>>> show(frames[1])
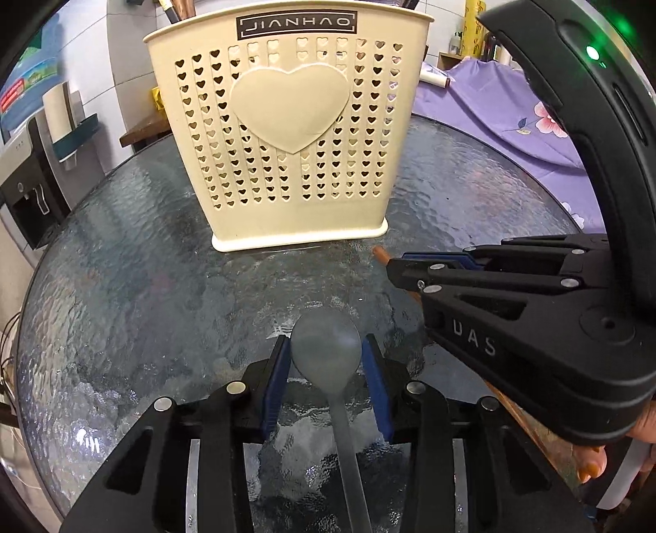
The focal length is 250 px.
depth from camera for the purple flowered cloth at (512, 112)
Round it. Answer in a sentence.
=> That's 0.51 metres.
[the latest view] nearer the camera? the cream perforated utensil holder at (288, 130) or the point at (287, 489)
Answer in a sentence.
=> That would be the point at (287, 489).
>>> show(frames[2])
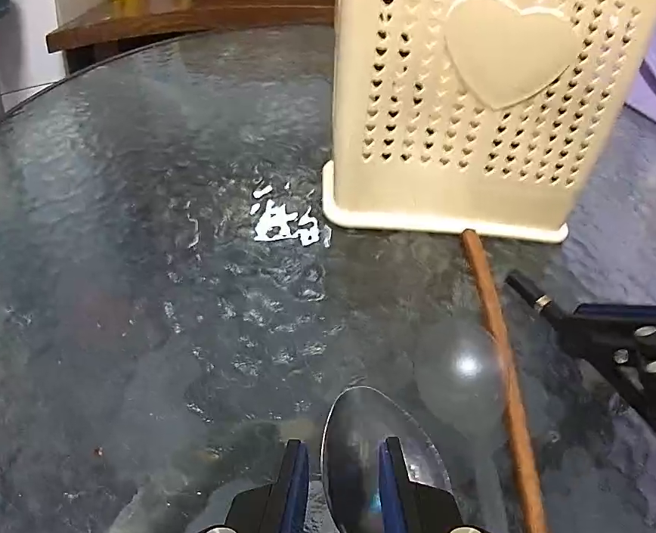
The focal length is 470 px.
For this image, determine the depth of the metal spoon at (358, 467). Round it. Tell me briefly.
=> About 0.11 metres from the camera.
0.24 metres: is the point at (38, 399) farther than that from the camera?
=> No.
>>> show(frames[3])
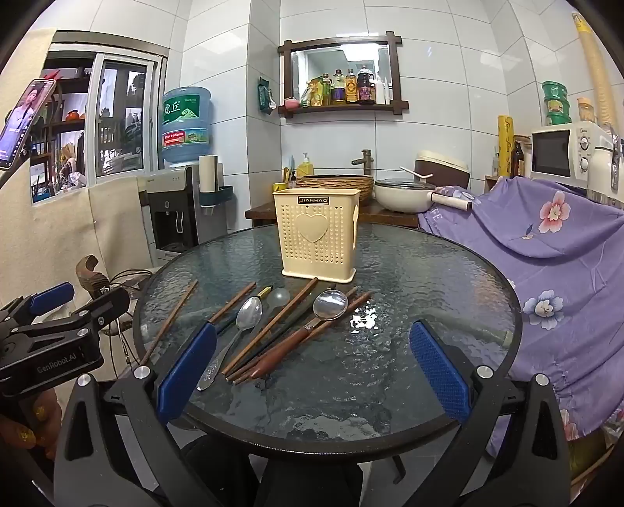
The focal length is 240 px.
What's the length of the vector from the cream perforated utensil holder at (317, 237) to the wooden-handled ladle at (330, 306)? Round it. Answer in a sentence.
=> They're about 0.14 metres apart.
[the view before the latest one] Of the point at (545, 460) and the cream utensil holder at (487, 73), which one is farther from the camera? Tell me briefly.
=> Farther: the cream utensil holder at (487, 73)
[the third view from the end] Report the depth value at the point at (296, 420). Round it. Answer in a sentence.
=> The depth is 0.11 metres.
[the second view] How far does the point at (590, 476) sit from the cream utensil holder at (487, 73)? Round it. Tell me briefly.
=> approx 0.16 metres
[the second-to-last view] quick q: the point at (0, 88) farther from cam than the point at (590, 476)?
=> Yes.
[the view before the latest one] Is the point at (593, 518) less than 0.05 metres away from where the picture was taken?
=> No.
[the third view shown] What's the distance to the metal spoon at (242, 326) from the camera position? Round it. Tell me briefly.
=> Roughly 0.30 metres.
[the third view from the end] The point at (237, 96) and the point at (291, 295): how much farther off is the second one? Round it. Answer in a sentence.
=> The point at (291, 295) sits 0.06 metres further back.
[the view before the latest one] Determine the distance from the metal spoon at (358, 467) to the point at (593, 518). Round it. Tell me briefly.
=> roughly 0.09 metres
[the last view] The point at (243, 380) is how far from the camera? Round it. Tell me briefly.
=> 0.22 metres from the camera.
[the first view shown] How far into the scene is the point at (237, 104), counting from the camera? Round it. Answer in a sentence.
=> It's about 0.09 metres away.
